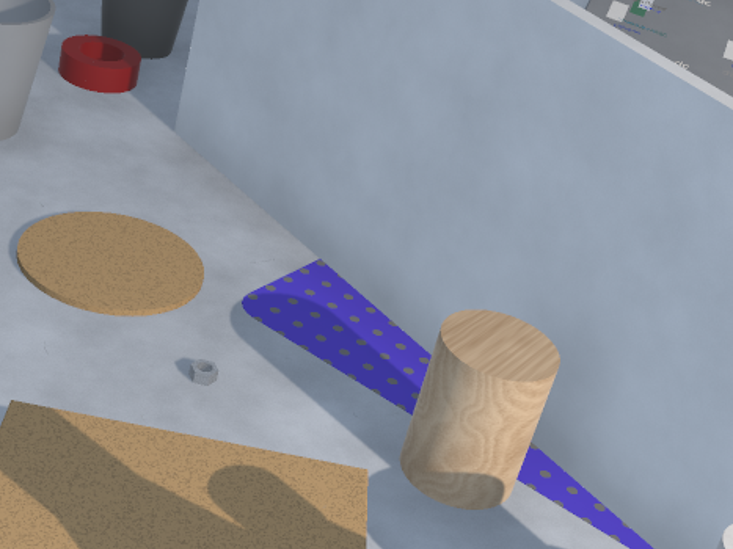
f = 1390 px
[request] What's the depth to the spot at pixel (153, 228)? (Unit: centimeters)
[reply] 83.6 cm
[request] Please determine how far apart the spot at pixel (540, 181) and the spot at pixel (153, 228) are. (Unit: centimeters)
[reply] 25.1 cm
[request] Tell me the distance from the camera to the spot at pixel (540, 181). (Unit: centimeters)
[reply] 71.1 cm
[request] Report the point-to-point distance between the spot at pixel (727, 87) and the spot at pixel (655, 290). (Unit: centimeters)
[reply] 18.8 cm
